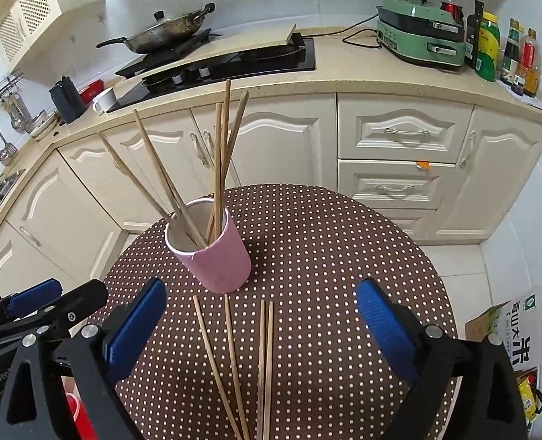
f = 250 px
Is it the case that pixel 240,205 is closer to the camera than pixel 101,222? Yes.
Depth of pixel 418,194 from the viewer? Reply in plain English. The depth of pixel 418,194 is 29.4 inches.
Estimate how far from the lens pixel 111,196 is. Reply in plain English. In this image, the depth of pixel 111,196 is roughly 40.8 inches.
